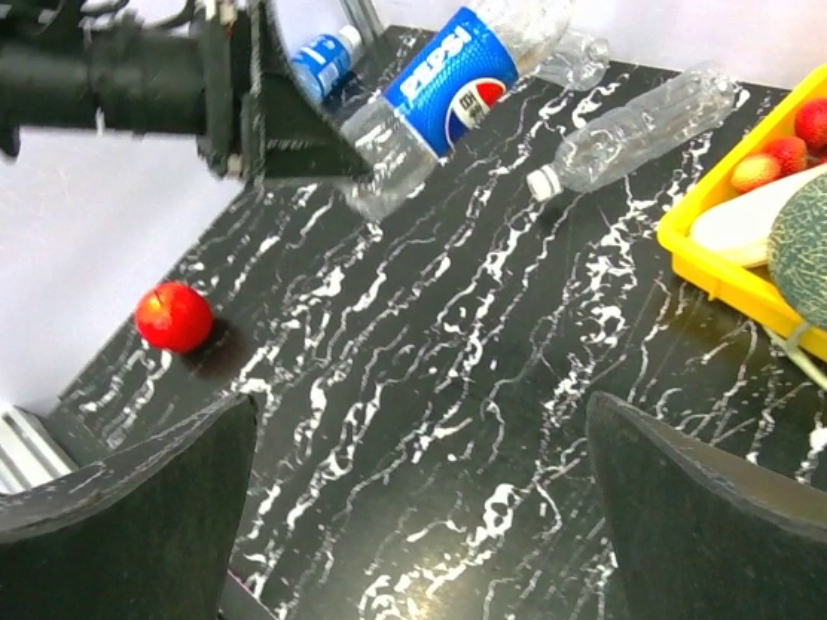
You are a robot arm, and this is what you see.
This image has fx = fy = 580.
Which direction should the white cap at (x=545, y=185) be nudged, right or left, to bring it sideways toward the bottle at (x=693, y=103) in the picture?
Right.
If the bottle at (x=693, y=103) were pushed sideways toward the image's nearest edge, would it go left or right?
Right.
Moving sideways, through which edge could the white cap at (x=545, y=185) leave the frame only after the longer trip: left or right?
Left.
